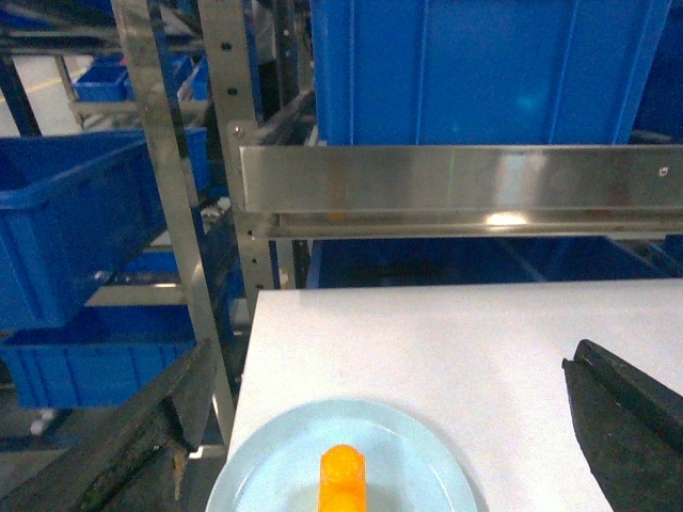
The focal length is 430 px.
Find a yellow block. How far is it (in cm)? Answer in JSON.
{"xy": [344, 480], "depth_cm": 26.7}
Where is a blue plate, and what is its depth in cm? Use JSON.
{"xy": [267, 474], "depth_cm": 32.5}
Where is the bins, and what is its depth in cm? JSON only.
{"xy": [64, 229], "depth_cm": 52.2}
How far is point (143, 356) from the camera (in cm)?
90.1
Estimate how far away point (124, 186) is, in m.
0.69
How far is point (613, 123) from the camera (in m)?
0.42
